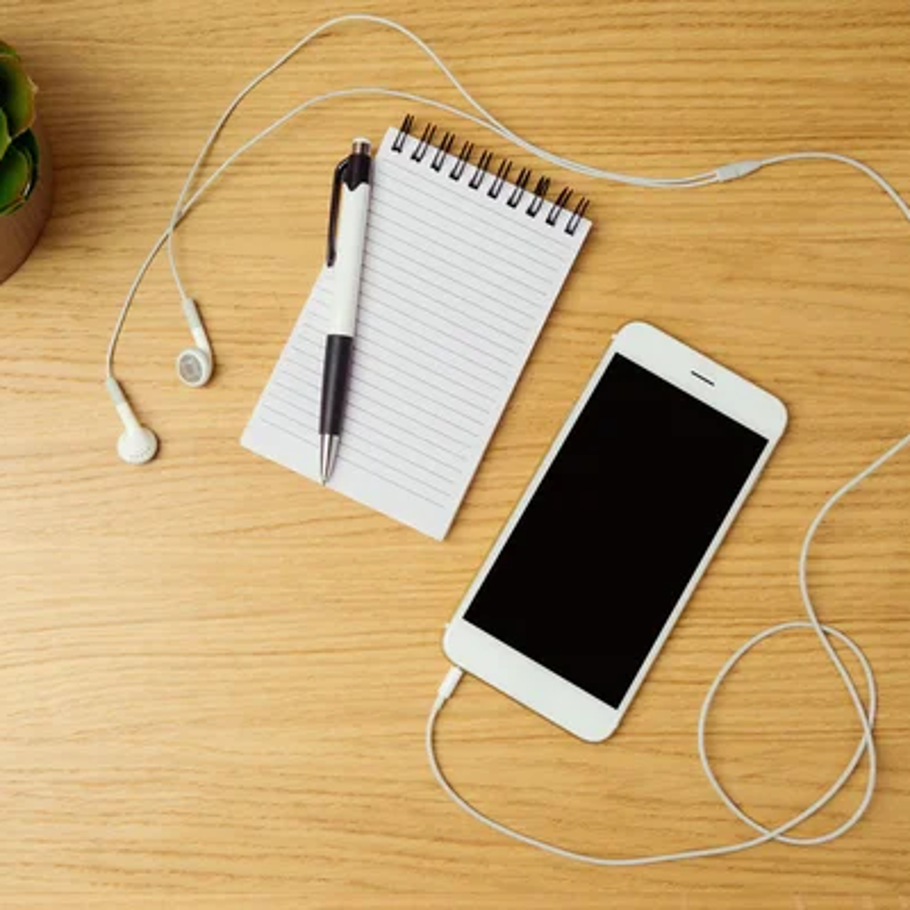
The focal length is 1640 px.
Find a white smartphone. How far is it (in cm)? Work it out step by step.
Location: (613, 533)
Edge pixels: (522, 701), (708, 360)
Size in pixels = sqrt((708 - 522)**2 + (701 - 360)**2) = 388 px
True size ~ 14.6 cm
Depth = focal length * true size / size in pixels = 1640 * 14.6 / 388 = 61.7 cm
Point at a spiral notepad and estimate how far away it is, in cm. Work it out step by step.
Location: (428, 328)
Edge pixels: (351, 497), (501, 164)
Size in pixels = sqrt((501 - 351)**2 + (497 - 164)**2) = 365 px
True size ~ 13.8 cm
Depth = focal length * true size / size in pixels = 1640 * 13.8 / 365 = 62.0 cm
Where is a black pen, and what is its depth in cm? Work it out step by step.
Location: (344, 294)
Edge pixels: (326, 481), (358, 139)
Size in pixels = sqrt((358 - 326)**2 + (481 - 139)**2) = 343 px
True size ~ 12.9 cm
Depth = focal length * true size / size in pixels = 1640 * 12.9 / 343 = 61.7 cm
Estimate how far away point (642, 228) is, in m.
0.620
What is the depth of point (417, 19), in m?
0.628
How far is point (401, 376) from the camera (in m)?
0.620
